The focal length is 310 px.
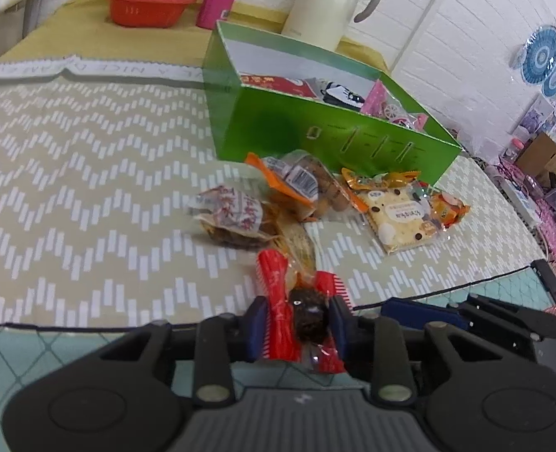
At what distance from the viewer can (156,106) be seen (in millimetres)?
273

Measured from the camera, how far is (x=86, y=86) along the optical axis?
260mm

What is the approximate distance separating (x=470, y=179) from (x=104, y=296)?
547mm

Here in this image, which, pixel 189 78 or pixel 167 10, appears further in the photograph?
pixel 167 10

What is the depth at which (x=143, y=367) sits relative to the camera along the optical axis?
0.07 meters

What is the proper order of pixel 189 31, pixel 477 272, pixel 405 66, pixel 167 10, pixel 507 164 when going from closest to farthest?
1. pixel 477 272
2. pixel 167 10
3. pixel 189 31
4. pixel 405 66
5. pixel 507 164

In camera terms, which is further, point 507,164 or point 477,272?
point 507,164

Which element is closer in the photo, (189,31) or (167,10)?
(167,10)

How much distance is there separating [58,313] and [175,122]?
0.20m

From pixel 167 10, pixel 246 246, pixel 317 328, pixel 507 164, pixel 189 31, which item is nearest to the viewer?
pixel 317 328

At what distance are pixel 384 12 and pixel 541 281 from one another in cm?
74.1

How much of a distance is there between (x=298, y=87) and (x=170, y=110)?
163 mm

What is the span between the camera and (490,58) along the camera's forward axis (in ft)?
2.63

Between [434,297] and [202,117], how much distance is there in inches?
10.61

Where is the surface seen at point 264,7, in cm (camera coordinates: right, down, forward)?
(-4.4, -50.8, 59.4)

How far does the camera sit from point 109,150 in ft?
0.70

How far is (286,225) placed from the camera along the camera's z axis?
0.20 metres

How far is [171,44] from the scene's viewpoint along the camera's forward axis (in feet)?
1.32

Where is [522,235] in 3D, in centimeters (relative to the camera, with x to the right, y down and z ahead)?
(41.9, 1.7, 41.2)

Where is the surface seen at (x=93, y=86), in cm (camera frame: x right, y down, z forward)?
(-20.1, -14.8, 26.4)

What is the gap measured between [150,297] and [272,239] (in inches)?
3.26

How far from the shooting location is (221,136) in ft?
0.79

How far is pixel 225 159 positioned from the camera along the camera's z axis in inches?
9.89
